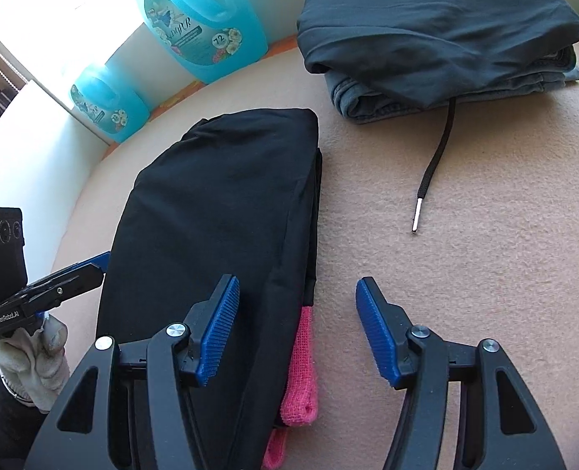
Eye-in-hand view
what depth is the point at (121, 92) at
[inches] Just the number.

16.0

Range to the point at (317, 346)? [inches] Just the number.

4.8

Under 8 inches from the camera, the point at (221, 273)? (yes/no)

Yes

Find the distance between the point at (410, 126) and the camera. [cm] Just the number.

14.9

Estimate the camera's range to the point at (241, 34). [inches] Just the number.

11.0

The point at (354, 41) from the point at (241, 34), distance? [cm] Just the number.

25.5

